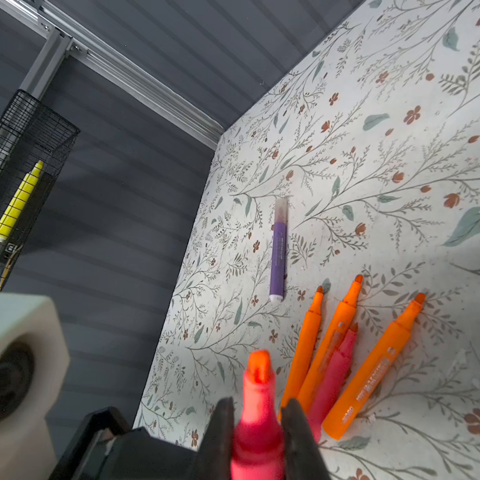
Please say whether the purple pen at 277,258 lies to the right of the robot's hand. yes
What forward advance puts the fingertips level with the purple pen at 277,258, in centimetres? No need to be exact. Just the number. 24
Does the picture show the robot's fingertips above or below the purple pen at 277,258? below
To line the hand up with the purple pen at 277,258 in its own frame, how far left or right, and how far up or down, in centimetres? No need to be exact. right by 2, down by 7
